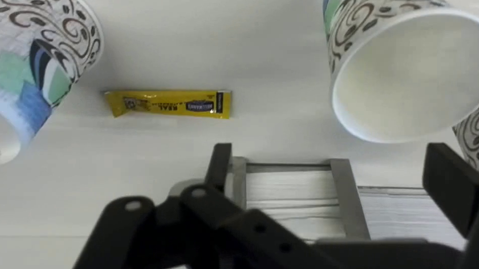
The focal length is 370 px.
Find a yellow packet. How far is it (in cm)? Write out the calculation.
Location: (200, 103)
Opposite edges: (108, 103), (230, 104)
Span in the image = sqrt((230 - 108)^2 + (104 - 103)^2) = 122 px
Physical span ≈ 11.0 cm
Depth = focal length * physical span / span in the image = 370 * 11.0 / 122 = 33.4 cm
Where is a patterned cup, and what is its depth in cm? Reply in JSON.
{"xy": [13, 58], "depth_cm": 21.8}
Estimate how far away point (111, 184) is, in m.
0.424
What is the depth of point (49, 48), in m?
0.241
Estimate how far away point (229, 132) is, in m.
0.376
